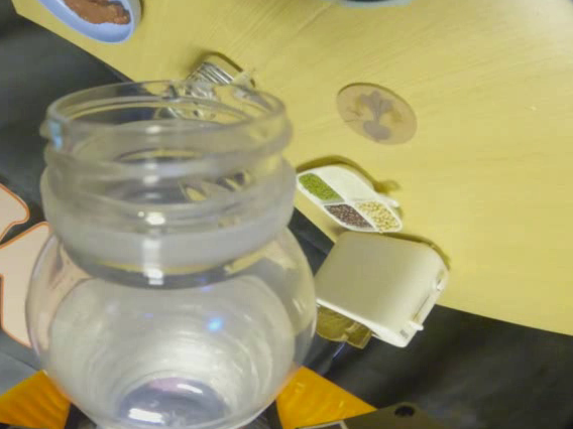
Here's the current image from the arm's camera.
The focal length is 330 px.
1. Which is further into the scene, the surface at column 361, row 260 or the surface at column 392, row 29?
surface at column 361, row 260
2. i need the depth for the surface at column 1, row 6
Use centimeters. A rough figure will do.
38
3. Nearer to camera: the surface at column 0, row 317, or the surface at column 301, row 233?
surface at column 0, row 317
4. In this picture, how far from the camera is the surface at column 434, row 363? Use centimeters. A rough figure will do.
77
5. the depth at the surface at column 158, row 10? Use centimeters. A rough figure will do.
31
